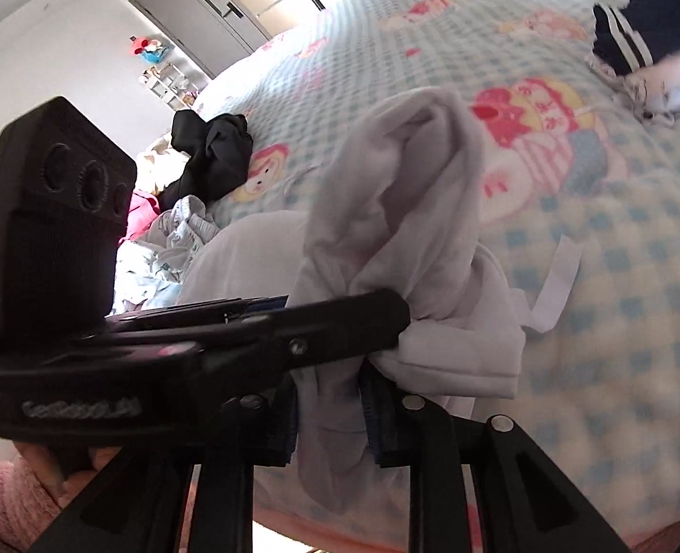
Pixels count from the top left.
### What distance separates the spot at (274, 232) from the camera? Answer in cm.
23 centimeters.

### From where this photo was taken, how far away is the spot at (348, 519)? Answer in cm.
Close to 14 centimeters.

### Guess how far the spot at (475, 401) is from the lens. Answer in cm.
I'd say 13 centimeters.

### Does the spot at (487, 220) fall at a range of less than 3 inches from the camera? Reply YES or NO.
NO

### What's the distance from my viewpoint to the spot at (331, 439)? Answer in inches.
5 inches or so.

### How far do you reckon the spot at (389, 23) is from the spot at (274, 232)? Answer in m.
Around 0.66 meters, point to point.

